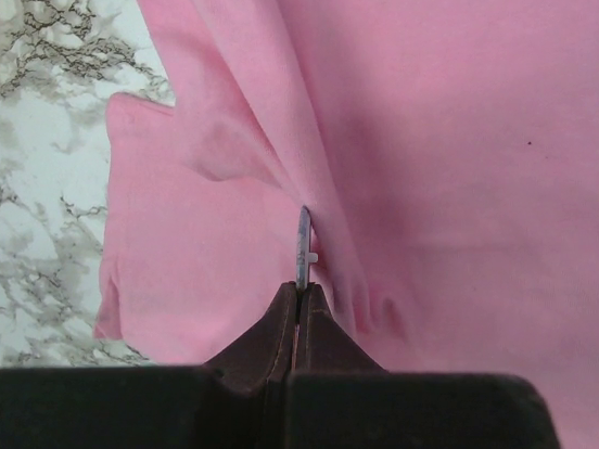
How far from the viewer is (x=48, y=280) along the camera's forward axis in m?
0.36

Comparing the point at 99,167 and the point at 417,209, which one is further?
the point at 99,167

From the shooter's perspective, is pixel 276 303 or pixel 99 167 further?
pixel 99 167

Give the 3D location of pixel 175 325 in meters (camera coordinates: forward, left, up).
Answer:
(0.263, 0.076, -0.063)

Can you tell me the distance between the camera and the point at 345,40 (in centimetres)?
17.3

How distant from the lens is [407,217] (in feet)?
0.58

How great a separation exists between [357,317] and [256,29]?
0.12m

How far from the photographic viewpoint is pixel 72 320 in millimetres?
359

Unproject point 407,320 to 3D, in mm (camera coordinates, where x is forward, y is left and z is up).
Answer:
(189, -49, -44)

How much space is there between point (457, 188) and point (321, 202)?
2.11 inches

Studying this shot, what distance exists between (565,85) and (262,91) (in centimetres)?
10.4

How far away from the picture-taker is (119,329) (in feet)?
0.98

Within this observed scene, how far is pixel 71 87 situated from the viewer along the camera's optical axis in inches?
10.83

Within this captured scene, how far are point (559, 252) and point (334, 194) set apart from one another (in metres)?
0.09

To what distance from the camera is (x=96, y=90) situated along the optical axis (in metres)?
0.26

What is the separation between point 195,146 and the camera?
0.20 m

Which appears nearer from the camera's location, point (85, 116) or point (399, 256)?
point (399, 256)

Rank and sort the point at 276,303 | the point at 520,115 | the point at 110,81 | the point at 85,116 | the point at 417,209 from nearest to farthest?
the point at 276,303
the point at 520,115
the point at 417,209
the point at 110,81
the point at 85,116

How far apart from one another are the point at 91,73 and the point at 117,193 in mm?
72

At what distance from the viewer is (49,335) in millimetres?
391

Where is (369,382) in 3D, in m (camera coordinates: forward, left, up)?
(0.033, -0.005, -0.012)

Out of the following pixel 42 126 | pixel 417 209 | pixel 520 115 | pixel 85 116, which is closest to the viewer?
pixel 520 115

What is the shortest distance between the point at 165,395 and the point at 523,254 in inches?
6.17
